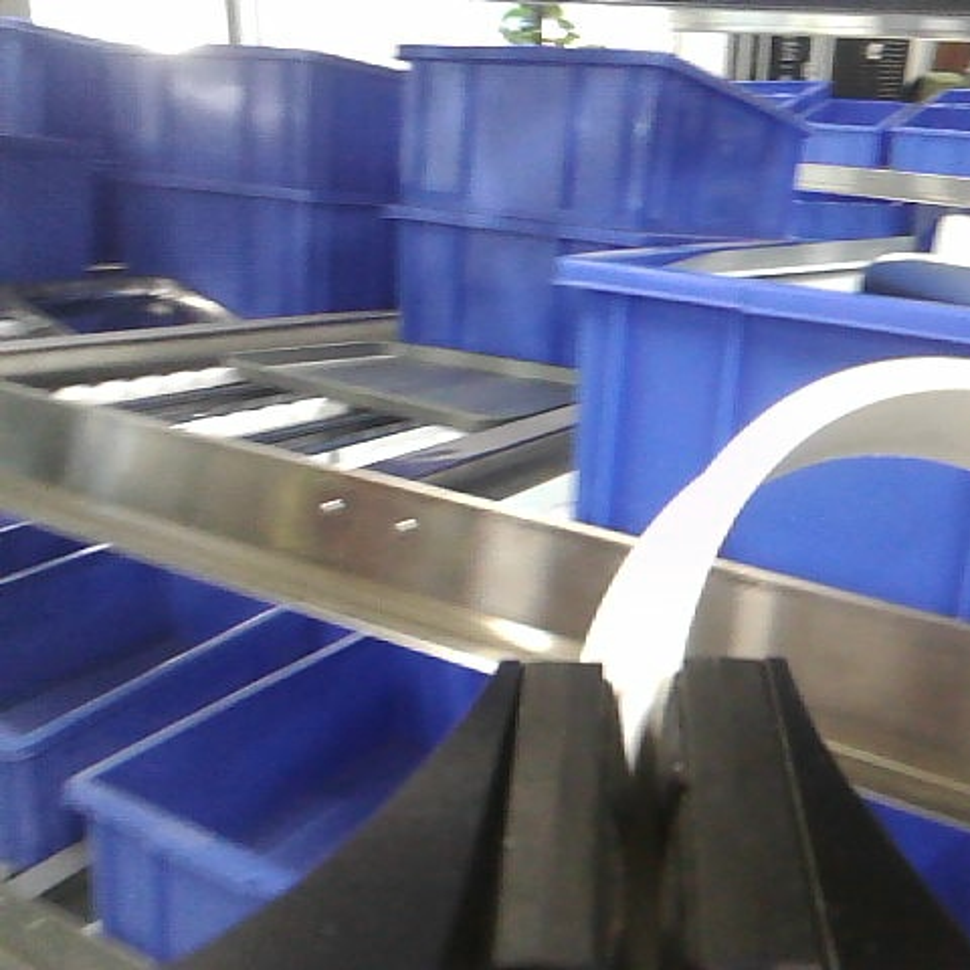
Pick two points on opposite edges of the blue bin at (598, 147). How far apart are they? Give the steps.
Physical size ≈ 15.9 cm
Edges: (594, 224), (605, 51)
Apparent size = sqrt((605 - 594)^2 + (224 - 51)^2) = 173 px
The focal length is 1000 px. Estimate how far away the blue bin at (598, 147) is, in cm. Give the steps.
Distance from the camera = focal length * physical size / apparent size = 1000 * 15.9 / 173 = 91.9 cm
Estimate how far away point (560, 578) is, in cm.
57.6
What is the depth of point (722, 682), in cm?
10.3
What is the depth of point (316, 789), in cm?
115.5
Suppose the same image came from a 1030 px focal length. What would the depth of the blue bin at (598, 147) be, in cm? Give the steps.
Distance from the camera = focal length * physical size / apparent size = 1030 * 15.9 / 173 = 94.7 cm
